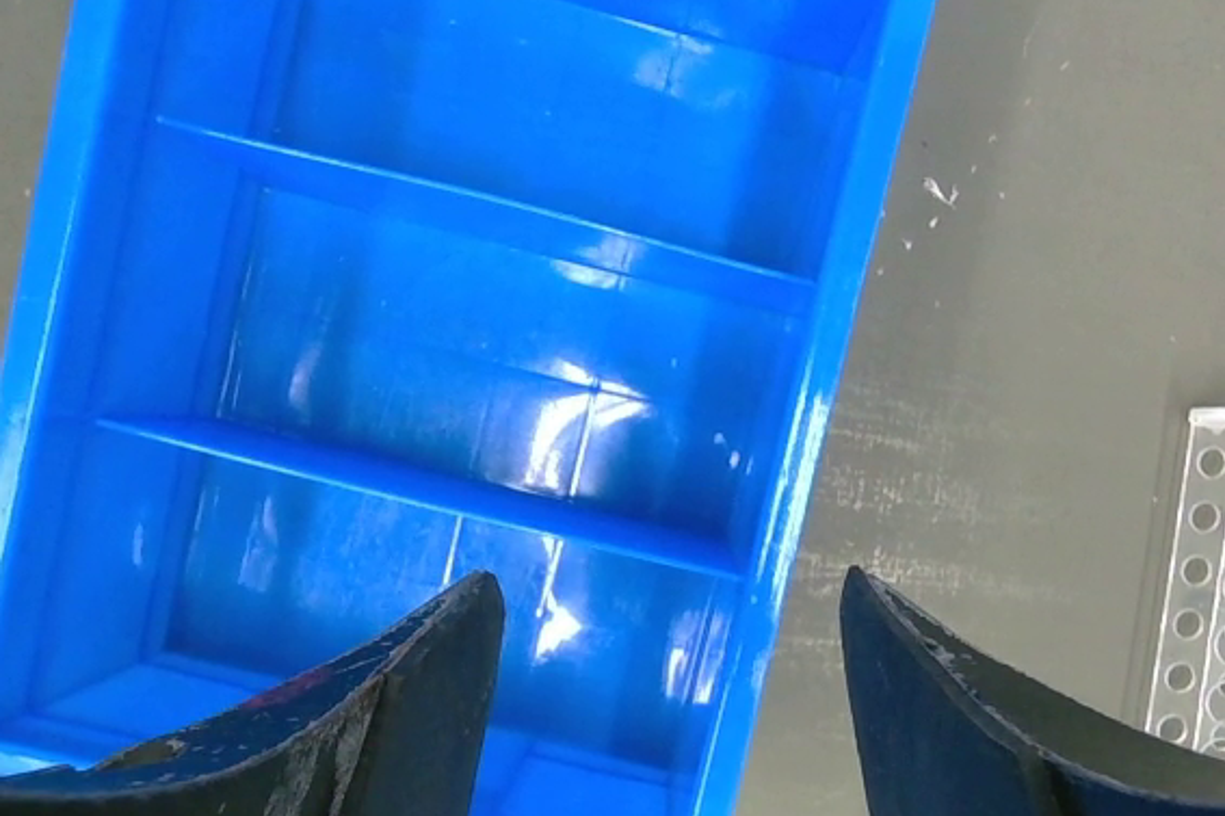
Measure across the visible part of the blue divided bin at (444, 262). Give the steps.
Physical size ≈ 19.6 cm
Edges: (26, 254), (817, 452)
Apparent size = sqrt((817 - 26)^2 + (452 - 254)^2) = 815 px
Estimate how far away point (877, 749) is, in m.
0.122
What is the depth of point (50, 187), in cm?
20.0
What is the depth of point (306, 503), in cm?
28.8
